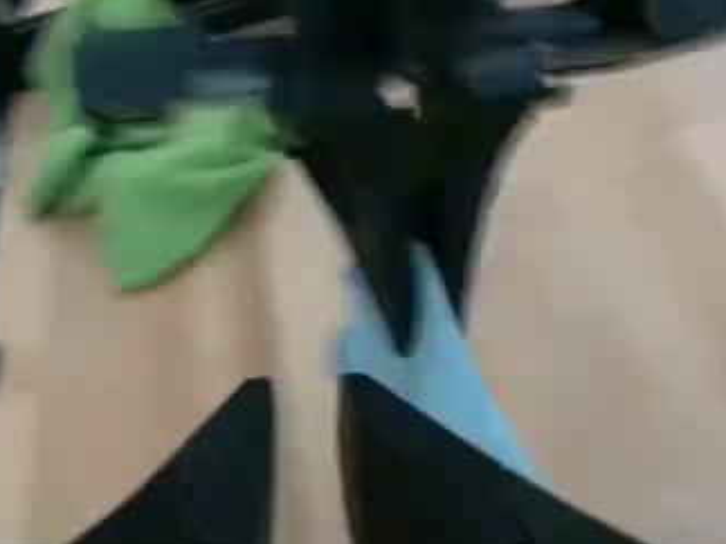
Looking through the camera, the spot at pixel (504, 349) is about 367 mm away.
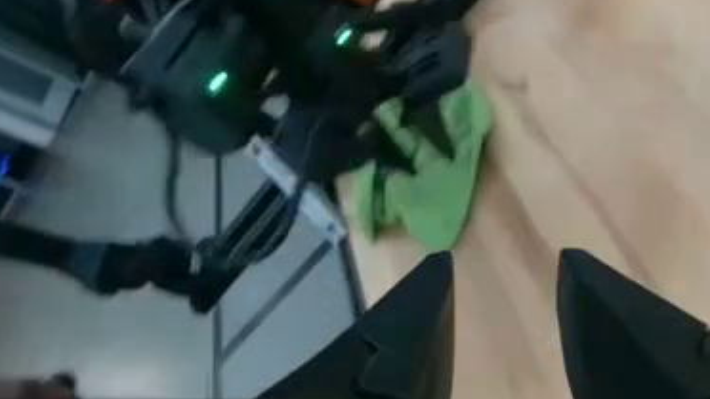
Looking through the camera, the spot at pixel (228, 357) is about 2521 mm away.
